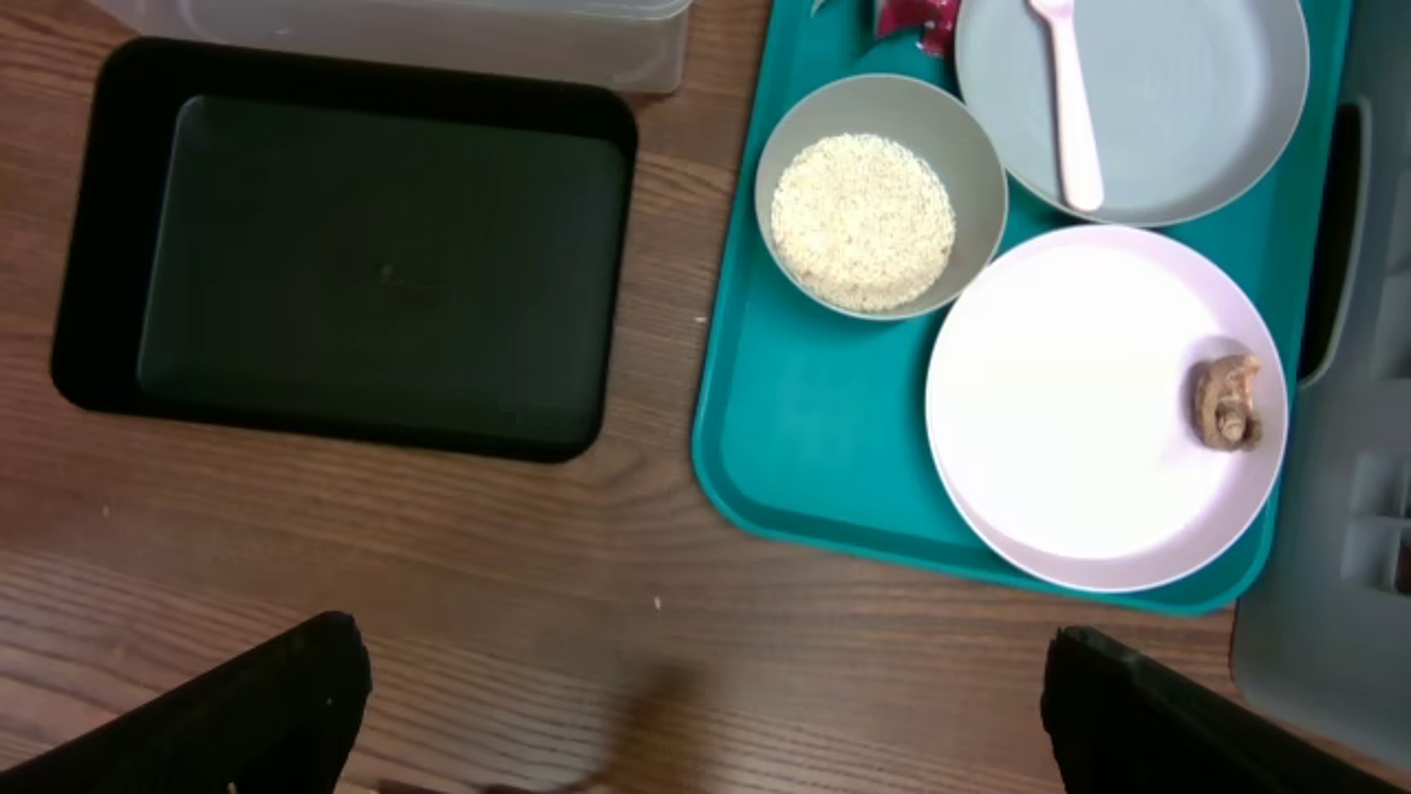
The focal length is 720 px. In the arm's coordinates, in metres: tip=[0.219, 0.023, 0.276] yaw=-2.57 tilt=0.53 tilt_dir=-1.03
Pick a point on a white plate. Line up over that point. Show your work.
White plate: at (1090, 488)
Spot straight below the gripper: (693, 501)
Offset right in the image ≈ 0.209 m
Offset up in the image ≈ 0.008 m
Image right, in the arm's axes = (cos(yaw), sin(yaw)) = (cos(-2.57), sin(-2.57)) = (-0.841, -0.541)
Image up, in the arm's axes = (-sin(yaw), cos(yaw)) = (0.541, -0.841)
Move = offset right · image right + offset up · image up = 0.209 · (-0.841, -0.541) + 0.008 · (0.541, -0.841) = (-0.171, -0.120) m
Target = tip + move = (0.219, 0.023) + (-0.171, -0.120) = (0.048, -0.097) m
Distance to move = √((-0.171)² + (-0.120)²) = 0.209 m
Already lined up (within 0.02 m)? 0.209 ≥ 0.02, so no
